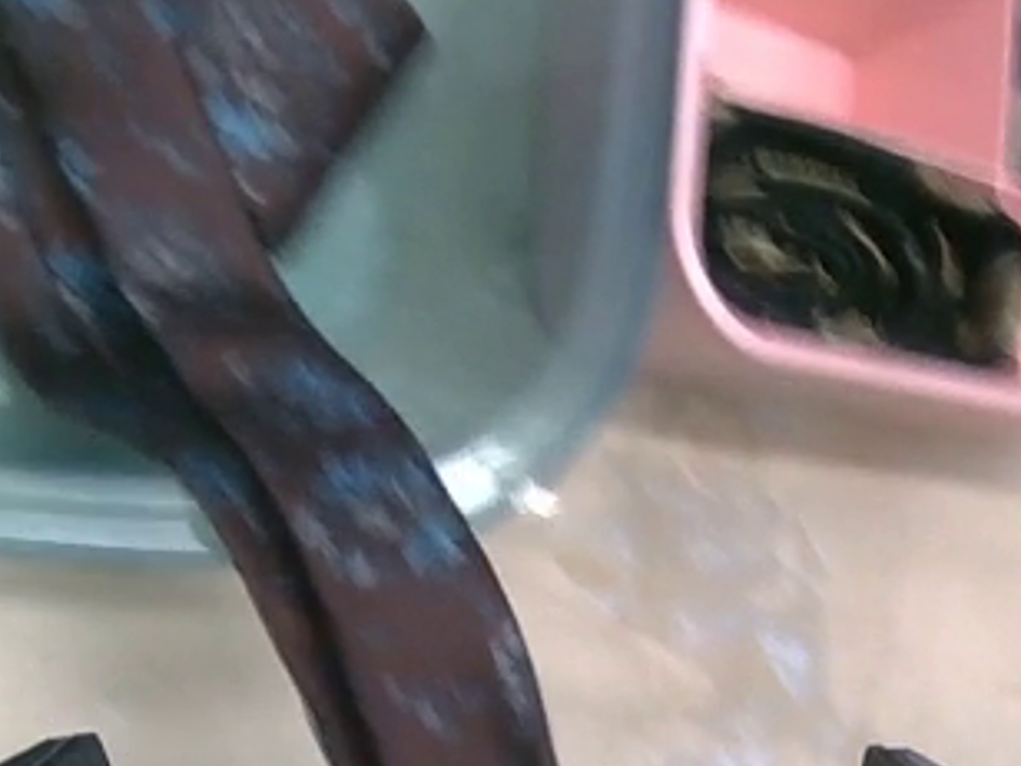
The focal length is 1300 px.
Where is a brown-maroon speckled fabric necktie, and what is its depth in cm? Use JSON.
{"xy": [111, 51], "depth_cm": 26.3}
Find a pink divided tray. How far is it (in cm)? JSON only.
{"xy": [853, 11], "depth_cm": 37.7}
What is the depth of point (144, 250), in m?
0.272
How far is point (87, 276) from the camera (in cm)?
27.7
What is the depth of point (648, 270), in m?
0.278
